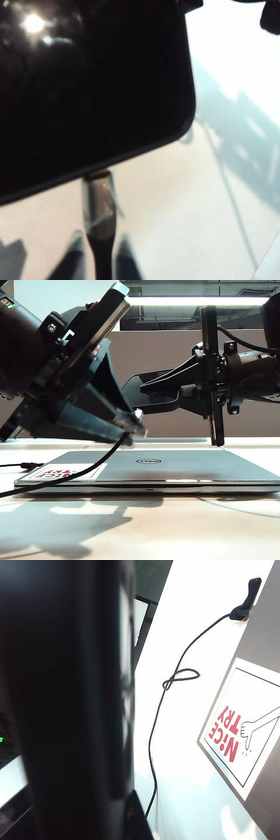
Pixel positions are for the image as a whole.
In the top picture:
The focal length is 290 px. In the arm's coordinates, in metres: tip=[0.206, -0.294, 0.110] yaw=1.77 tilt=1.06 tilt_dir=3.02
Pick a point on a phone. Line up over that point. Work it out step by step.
Phone: pixel (48, 85)
Where the gripper would land: (37, 257)
Error right in the image ≈ -0.032 m (measured parallel to the ground, though from here the point appears right of the landing spot)
Error up in the image ≈ 0.032 m
Image right, in the arm's axes = (cos(yaw), sin(yaw)) = (cos(1.77), sin(1.77)) = (-0.198, 0.980)
Image up, in the arm's axes = (-sin(yaw), cos(yaw)) = (-0.980, -0.198)
Move = error right × image right + error up × image up = -0.032 × (-0.198, 0.980) + 0.032 × (-0.980, -0.198) = (-0.025, -0.038) m
Target = tip + move = (0.206, -0.294) + (-0.025, -0.038) = (0.181, -0.332) m
Length of the move = √((-0.025)² + (-0.038)²) = 0.045 m
Lined up before moving (within 0.02 m)? 0.045 ≥ 0.02, so no
